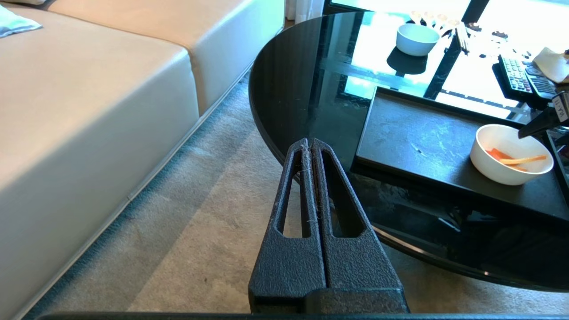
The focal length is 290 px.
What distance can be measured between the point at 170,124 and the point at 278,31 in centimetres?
99.8

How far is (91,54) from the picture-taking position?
0.743 metres

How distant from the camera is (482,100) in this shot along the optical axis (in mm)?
692

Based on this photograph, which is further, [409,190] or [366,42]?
[366,42]

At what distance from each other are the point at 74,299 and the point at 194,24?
864 mm

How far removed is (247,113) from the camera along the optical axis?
4.237 ft

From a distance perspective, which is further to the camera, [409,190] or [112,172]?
[112,172]

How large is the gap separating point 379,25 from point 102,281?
1137mm

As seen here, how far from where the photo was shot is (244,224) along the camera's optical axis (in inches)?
36.33

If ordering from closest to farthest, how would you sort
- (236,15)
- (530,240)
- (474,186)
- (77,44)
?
1. (530,240)
2. (474,186)
3. (77,44)
4. (236,15)

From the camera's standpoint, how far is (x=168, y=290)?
2.490ft

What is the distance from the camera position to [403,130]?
22.80 inches

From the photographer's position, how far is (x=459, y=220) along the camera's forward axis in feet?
1.475

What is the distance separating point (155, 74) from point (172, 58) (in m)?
0.093

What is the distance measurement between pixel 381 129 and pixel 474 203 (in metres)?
0.208

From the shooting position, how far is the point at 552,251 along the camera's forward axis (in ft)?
1.383

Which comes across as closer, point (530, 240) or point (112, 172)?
point (530, 240)

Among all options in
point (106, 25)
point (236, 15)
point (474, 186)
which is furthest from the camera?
point (236, 15)

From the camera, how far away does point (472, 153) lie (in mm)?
520

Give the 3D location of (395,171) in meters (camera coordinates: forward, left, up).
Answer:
(0.494, -0.186, -0.012)

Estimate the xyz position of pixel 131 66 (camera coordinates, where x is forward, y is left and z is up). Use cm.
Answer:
(72.1, 39.1, 24.6)

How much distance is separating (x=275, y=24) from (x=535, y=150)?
4.404 feet

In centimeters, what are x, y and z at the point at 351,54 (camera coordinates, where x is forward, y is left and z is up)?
(79.9, -18.0, 30.6)
